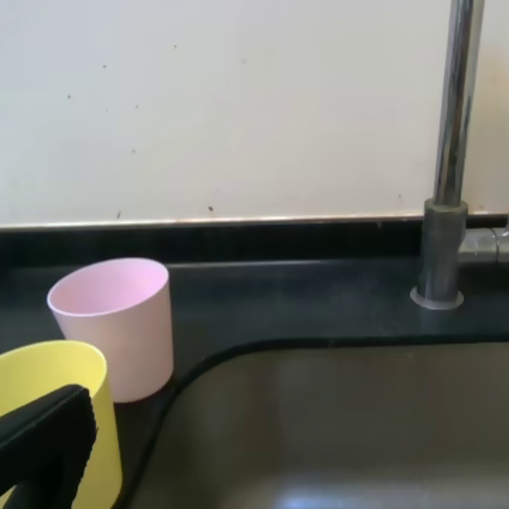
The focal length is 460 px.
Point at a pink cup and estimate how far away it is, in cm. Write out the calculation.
Position in the image: (132, 282)
Edge pixels: (96, 264), (158, 388)
Apparent size = √((158 - 96)² + (388 - 264)²) = 139 px
Real size ≈ 9.8 cm
Distance from the camera = focal length · real size / apparent size = 460 · 9.8 / 139 = 32.4 cm
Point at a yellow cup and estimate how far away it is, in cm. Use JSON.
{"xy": [31, 369], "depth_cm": 24.7}
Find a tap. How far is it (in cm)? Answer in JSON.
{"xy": [453, 245], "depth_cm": 35.5}
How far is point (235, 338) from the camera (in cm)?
34.7
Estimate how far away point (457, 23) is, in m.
0.303
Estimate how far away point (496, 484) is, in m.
0.350
